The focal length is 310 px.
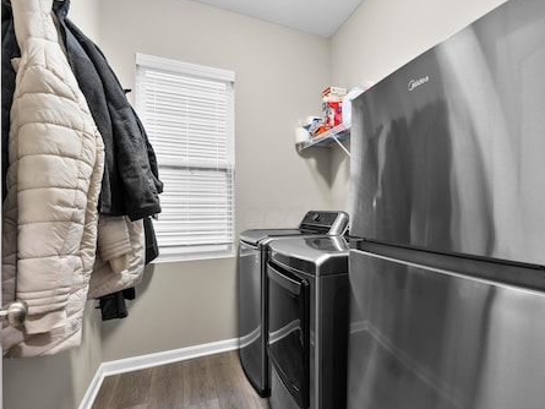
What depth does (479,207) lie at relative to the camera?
1.91 ft

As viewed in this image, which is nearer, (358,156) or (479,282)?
(479,282)

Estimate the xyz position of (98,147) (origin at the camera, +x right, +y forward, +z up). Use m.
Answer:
(-0.55, 1.11, 0.18)

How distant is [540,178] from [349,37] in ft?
8.18

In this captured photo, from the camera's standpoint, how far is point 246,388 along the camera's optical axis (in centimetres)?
203

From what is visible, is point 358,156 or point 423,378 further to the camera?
point 358,156

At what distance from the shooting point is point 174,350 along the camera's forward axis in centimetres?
247

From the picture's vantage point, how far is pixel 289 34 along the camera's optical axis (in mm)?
2808

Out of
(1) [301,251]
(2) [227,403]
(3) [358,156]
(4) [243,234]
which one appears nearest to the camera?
(3) [358,156]

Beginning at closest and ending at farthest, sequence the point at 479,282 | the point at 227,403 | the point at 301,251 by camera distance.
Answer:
the point at 479,282 → the point at 301,251 → the point at 227,403

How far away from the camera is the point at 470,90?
24.1 inches

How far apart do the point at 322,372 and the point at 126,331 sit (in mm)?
1769

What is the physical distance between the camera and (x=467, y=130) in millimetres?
618

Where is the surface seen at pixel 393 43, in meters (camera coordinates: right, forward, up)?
(0.83, 2.02, 1.08)

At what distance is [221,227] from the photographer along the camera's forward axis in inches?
103

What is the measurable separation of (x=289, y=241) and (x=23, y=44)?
4.19ft

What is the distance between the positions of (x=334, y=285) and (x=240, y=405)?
46.8 inches

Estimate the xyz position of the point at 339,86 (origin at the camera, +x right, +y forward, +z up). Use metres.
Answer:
(0.62, 2.73, 1.05)

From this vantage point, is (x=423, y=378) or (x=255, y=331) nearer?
(x=423, y=378)

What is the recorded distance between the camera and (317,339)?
116cm

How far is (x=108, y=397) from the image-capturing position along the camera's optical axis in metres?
2.07

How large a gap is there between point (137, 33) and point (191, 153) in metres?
0.91

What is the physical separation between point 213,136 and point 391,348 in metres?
2.19
